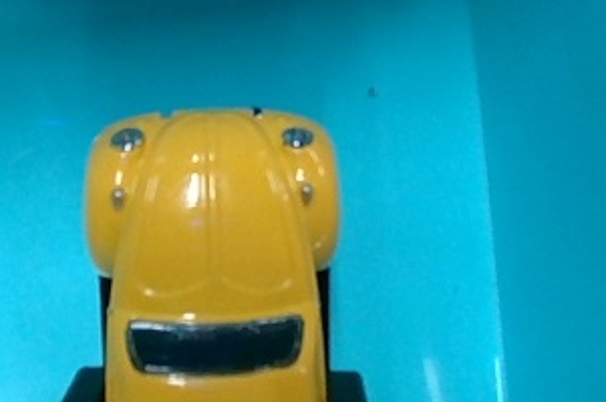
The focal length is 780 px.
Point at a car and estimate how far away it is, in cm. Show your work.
Position in the image: (214, 340)
Endpoints: (105, 359), (327, 359)
Size in the image = 327 − 105 = 222 px
Physical size ≈ 3.8 cm
Distance from the camera = focal length × physical size ÷ size in the image = 780 × 3.8 ÷ 222 = 13.4 cm
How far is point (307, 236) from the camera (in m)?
0.142
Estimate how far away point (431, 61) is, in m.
0.232
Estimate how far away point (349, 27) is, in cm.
22.5
